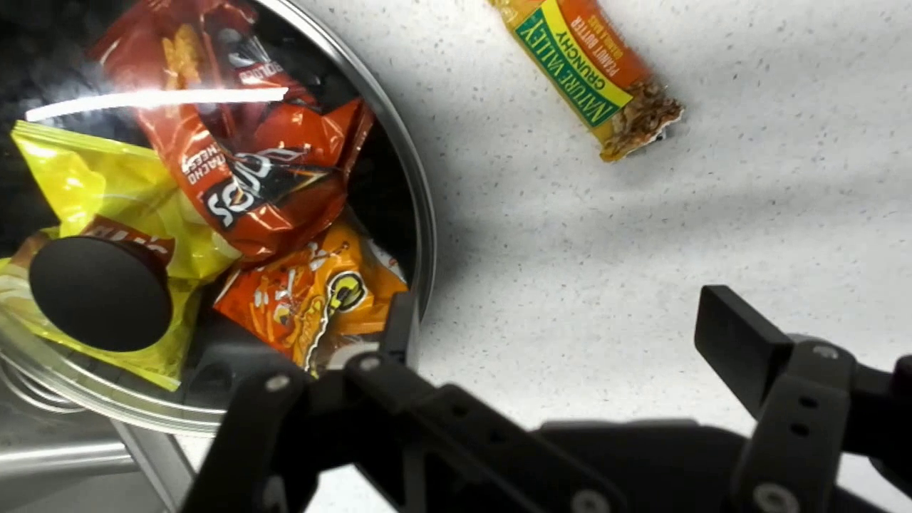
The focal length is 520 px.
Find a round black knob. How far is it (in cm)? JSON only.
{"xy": [100, 293], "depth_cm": 22.8}
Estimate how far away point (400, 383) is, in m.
0.108
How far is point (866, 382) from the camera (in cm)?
11.4
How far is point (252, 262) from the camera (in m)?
0.291
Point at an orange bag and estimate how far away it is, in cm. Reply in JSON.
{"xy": [285, 299], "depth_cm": 28.6}
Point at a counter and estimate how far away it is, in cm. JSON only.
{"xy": [541, 235], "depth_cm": 33.1}
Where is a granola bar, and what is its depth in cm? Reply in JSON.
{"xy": [584, 70], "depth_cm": 26.0}
